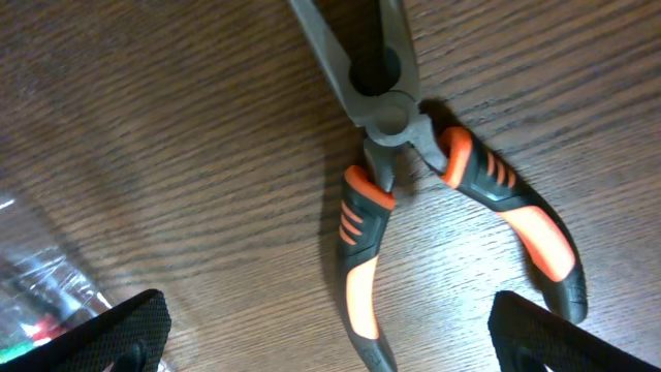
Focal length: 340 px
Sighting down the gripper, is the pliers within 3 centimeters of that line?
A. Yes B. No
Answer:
B.
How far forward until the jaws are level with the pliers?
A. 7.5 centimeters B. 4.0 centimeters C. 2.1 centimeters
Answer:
C.
